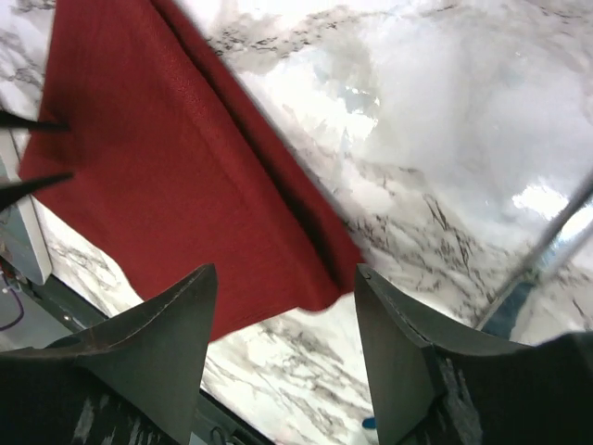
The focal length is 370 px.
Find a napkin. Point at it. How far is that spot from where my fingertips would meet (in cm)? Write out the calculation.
Where the fingertips would meet: at (284, 272), depth: about 14.9 cm
Napkin: at (157, 176), depth: about 26.7 cm
Ahead = object depth - fingertip depth = 26.7 - 14.9 = 11.8 cm
Right of the fingertips: about -9.8 cm
Down from the fingertips: about -5.5 cm
Distance = sqrt(ahead^2 + right^2 + down^2) = sqrt(11.8^2 + (-9.8)^2 + (-5.5)^2) = 16.3 cm
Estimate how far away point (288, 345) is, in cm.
29.8
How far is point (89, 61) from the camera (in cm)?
23.9
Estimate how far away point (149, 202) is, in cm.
28.9
